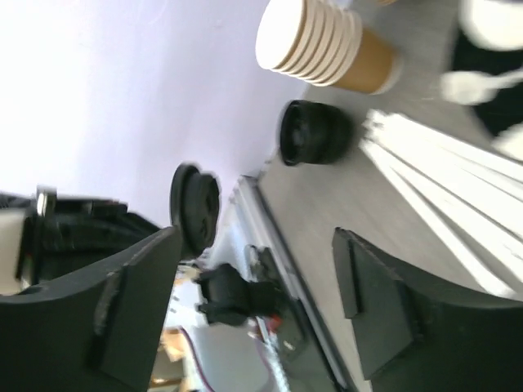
1. Distance between end-effector fingertips and the top lid seen at 283,15, in metres? Round it. Number only.
0.29
